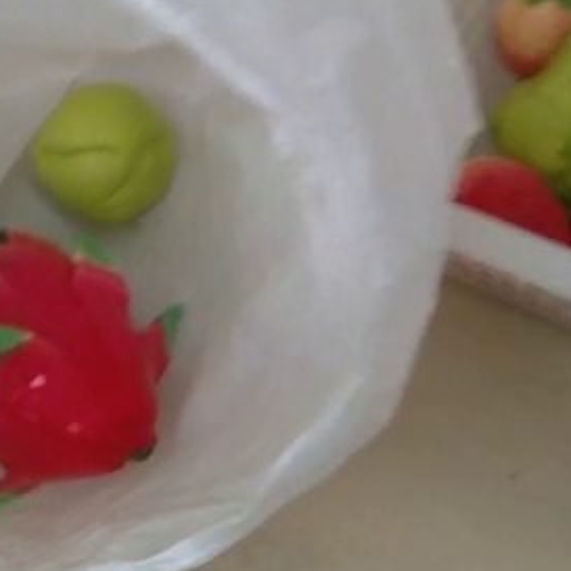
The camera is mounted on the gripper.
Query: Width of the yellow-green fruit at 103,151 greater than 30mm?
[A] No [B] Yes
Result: [B] Yes
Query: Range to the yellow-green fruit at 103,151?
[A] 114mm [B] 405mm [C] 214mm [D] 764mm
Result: [B] 405mm
